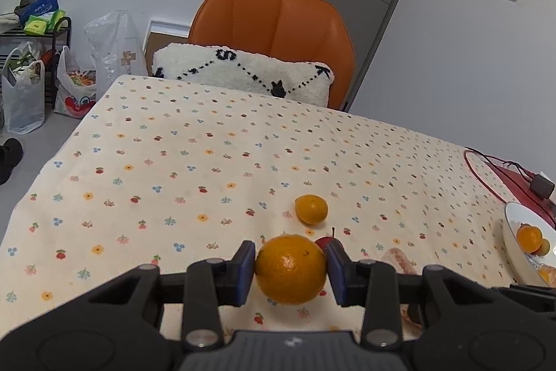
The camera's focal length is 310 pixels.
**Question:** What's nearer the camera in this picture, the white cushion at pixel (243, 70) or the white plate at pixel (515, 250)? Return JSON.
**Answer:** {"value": "white plate"}

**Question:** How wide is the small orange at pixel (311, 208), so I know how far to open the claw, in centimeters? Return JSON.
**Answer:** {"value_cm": 2.7}

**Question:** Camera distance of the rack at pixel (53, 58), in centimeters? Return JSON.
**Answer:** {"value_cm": 118.0}

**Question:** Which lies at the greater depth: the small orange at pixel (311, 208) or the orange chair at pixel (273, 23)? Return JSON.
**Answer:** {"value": "orange chair"}

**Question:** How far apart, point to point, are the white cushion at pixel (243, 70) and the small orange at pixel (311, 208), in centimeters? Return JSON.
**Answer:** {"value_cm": 52.9}

